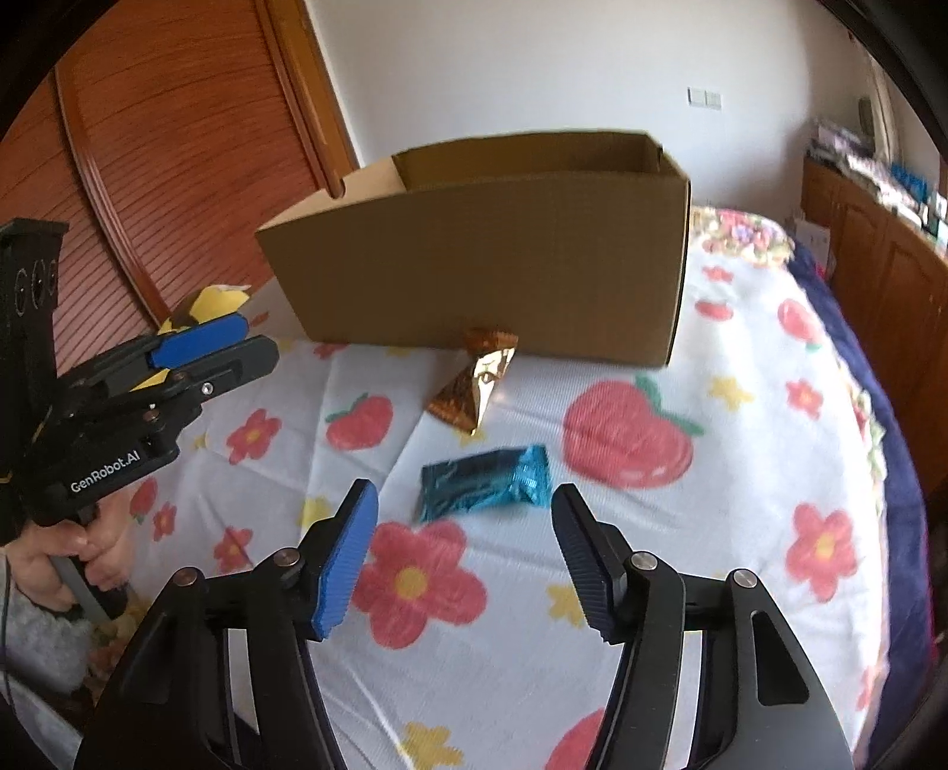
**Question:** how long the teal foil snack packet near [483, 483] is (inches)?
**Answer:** about 2.6 in

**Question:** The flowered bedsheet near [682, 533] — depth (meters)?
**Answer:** about 0.132 m

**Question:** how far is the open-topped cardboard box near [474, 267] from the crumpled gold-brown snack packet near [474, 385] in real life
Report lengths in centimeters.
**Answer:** about 6.7 cm

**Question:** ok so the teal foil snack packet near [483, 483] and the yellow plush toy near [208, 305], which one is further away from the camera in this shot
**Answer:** the yellow plush toy

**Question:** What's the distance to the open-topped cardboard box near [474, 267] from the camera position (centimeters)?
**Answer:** about 19.6 cm

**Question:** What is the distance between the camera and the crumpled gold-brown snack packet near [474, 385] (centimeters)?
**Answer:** about 20.8 cm

